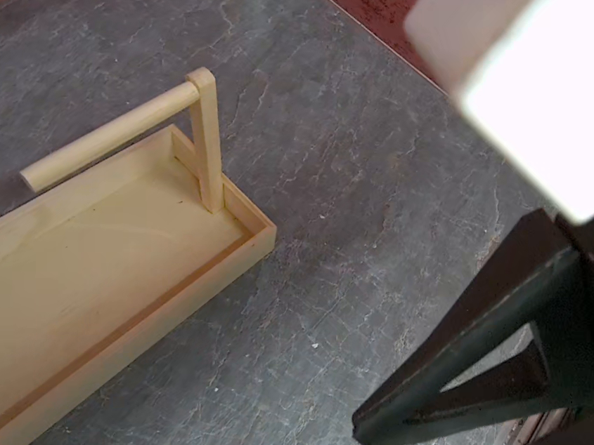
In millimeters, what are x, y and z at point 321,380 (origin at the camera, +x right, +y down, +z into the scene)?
(24, 137, 423)

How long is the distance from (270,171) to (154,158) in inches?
4.62

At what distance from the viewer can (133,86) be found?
1.921 feet

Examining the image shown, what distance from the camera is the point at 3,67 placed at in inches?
22.66

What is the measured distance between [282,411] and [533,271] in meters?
0.329

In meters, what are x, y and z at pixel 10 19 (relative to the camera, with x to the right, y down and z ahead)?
(-0.312, -0.205, 0.615)

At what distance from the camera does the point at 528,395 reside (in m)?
0.140

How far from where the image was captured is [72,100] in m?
0.564

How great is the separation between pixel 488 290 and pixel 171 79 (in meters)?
0.539

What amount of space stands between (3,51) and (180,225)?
27.8cm

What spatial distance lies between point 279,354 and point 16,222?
0.244m

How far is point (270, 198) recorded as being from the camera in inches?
20.74

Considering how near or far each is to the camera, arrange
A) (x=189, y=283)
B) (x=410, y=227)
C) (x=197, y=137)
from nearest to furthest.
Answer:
(x=197, y=137) < (x=189, y=283) < (x=410, y=227)

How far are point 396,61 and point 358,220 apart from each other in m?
0.265

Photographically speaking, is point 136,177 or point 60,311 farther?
point 136,177

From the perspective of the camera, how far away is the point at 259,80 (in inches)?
24.35

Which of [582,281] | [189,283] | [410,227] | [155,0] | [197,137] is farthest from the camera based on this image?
[155,0]

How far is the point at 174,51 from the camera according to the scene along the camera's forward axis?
2.050 ft

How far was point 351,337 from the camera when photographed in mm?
449

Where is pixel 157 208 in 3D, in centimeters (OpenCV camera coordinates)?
(-13.4, -0.9, 50.0)

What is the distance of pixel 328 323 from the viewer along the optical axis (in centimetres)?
45.5

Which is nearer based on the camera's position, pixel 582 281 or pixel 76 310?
pixel 582 281

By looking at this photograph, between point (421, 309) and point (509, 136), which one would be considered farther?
point (421, 309)
